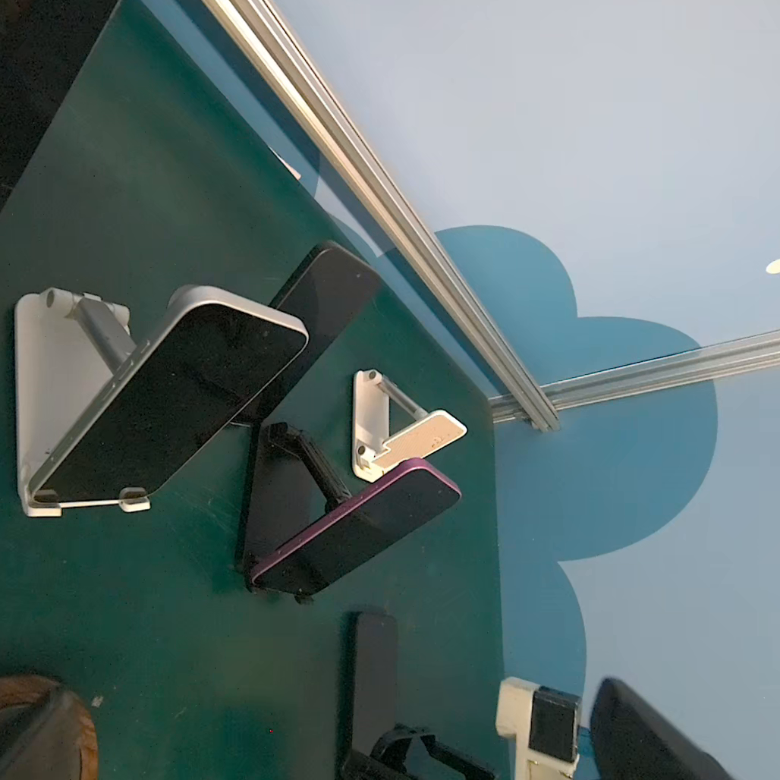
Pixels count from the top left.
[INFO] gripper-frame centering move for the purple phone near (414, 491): Right 52 mm; down 99 mm.
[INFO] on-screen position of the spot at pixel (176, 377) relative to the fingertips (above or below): Above.
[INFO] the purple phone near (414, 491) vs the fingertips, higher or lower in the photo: Higher.
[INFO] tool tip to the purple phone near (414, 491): 232 mm.
